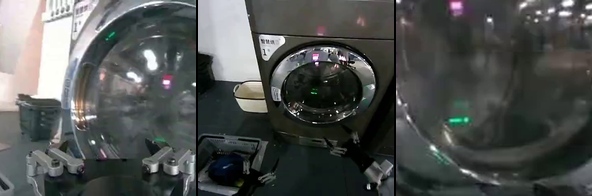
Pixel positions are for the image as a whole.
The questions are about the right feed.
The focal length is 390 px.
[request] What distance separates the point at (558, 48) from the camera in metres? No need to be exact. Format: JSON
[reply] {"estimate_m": 0.63}
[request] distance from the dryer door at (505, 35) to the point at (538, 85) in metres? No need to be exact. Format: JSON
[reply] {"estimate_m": 0.09}
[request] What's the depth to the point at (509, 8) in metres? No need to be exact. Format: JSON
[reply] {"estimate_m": 0.61}
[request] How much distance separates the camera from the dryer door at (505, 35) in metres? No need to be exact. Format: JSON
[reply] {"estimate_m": 0.61}
